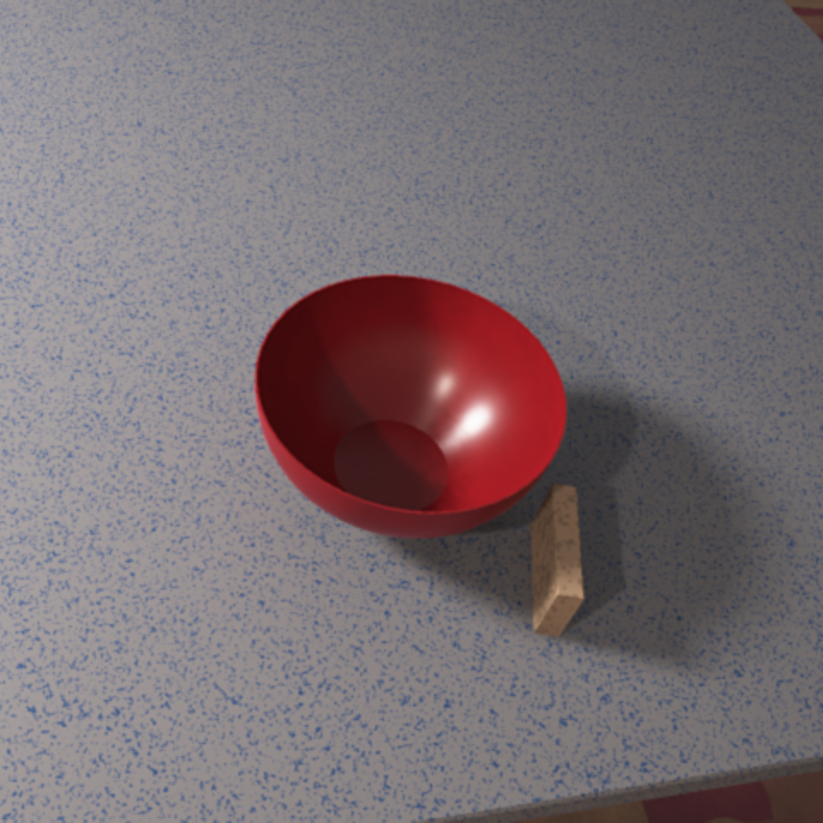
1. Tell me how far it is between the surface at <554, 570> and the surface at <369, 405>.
18.2 centimetres
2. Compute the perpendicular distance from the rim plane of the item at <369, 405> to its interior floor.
8.7 centimetres
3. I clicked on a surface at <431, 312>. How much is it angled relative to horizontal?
74°
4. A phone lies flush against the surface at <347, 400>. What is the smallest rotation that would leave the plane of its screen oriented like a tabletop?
39°
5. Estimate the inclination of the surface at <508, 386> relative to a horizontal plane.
61°
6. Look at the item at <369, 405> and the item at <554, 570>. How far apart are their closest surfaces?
1.4 centimetres
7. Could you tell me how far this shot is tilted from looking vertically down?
41°
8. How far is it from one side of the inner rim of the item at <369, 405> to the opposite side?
18.8 centimetres
